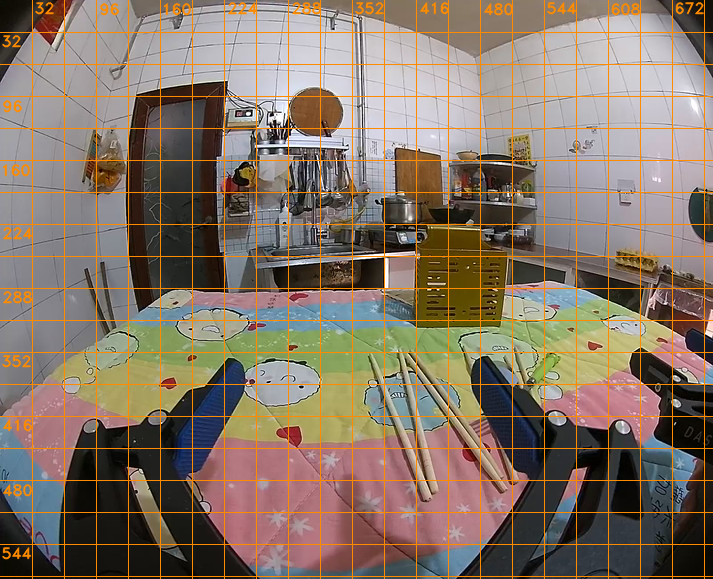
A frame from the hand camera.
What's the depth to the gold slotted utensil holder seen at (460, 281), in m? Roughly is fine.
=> 0.42 m
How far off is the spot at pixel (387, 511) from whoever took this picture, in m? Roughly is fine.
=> 0.13 m
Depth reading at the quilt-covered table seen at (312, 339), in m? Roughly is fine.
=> 0.40 m
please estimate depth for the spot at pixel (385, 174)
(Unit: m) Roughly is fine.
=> 1.85 m
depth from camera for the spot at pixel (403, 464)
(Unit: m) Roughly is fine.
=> 0.18 m
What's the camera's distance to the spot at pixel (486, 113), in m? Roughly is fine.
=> 2.09 m
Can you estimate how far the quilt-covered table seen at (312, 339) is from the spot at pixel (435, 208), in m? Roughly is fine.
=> 1.55 m
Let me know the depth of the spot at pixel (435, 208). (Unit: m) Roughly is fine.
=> 1.71 m
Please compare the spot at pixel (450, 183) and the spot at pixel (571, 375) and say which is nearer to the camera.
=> The spot at pixel (571, 375)
